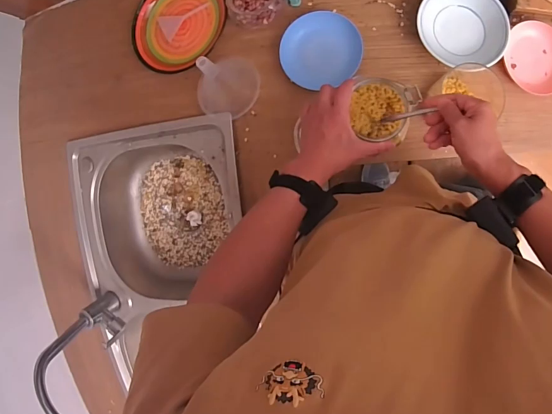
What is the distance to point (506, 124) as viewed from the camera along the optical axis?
59.7 cm

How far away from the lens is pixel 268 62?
26.74 inches

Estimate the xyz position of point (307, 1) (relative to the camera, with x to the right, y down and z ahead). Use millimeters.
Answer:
(42, -376, 646)

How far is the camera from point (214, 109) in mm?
694

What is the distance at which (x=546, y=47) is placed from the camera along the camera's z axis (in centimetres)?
55.9

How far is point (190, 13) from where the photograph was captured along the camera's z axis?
26.88 inches

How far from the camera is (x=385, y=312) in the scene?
0.26 metres

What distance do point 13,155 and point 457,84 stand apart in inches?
40.52

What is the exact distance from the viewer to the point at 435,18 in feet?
1.87

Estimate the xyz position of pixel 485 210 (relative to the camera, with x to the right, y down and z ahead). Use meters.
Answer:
(0.239, 0.006, 0.402)

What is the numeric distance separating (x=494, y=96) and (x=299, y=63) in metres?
0.36

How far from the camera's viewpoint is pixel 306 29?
637 millimetres

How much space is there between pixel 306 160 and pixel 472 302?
0.32 metres

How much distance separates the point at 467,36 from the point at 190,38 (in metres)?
0.52

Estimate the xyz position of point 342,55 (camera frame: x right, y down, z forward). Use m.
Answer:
(0.107, -0.263, 0.632)

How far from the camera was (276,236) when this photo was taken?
475mm
